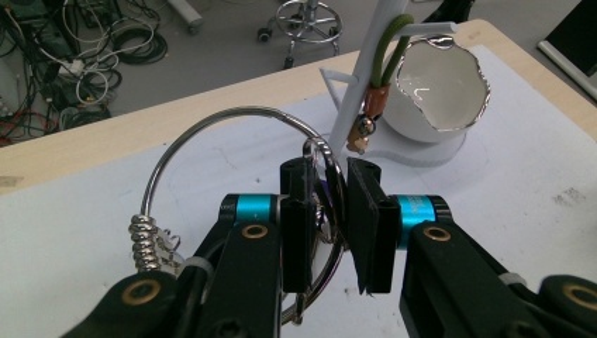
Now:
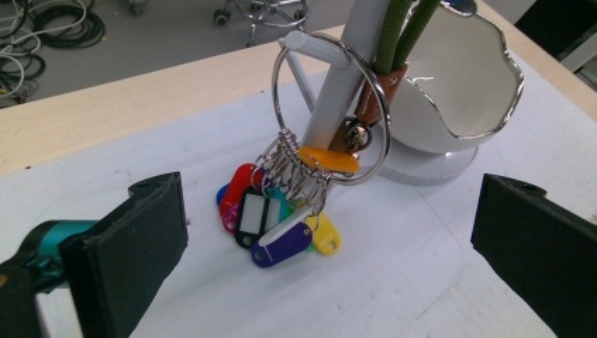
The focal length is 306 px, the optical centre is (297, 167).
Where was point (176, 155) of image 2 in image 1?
[249, 139]
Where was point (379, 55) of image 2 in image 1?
[374, 77]
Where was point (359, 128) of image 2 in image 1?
[367, 121]
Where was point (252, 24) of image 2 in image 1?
[291, 41]
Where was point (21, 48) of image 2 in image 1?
[104, 64]
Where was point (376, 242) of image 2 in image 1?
hidden
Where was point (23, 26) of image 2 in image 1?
[106, 46]
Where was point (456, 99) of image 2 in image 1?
[446, 104]
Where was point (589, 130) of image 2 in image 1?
[569, 131]
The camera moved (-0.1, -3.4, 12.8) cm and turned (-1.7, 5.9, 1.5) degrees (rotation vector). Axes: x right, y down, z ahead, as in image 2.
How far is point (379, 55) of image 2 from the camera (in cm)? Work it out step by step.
Match in image 1: (374, 77)
Lens distortion: small
Corrected for the turn = (374, 77) rotated by (1.7, -5.9, -1.5) degrees = (339, 67)
Shift in x = 339 − 379 = -40 px
Pixels from centre = 339 − 297 = 42 px
Depth = (focal length × move right − pixels from centre × move ahead) / shift = (306 × (-0.1) − 42 × 12.8) / (-40) = (-30.6 − 537.6) / (-40) = -568.2 / (-40) = 14.2 cm
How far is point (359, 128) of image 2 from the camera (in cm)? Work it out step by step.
Match in image 1: (367, 121)
Lens distortion: small
Corrected for the turn = (367, 121) rotated by (1.7, -5.9, -1.5) degrees = (333, 111)
Shift in x = 333 − 359 = -26 px
Pixels from centre = 333 − 297 = 36 px
Depth = (focal length × move right − pixels from centre × move ahead) / shift = (306 × (-0.1) − 36 × 12.8) / (-26) = (-30.6 − 460.8) / (-26) = -491.4 / (-26) = 18.9 cm
